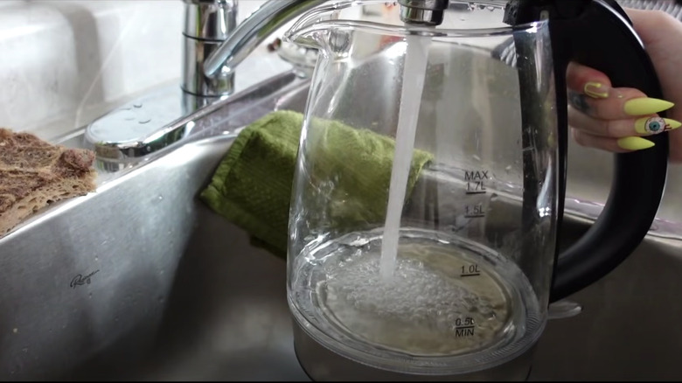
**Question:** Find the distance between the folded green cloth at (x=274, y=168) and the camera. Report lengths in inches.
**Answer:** Roughly 28.5 in

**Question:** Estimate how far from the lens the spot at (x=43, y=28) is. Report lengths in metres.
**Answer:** Roughly 0.709 m

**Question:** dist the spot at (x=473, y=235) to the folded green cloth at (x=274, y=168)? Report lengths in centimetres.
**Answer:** Roughly 15.2 cm

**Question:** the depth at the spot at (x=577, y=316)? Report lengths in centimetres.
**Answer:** Roughly 70.6 cm

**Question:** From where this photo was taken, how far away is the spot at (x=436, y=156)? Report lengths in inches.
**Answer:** Roughly 24.9 in

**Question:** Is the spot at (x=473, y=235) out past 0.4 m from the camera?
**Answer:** Yes

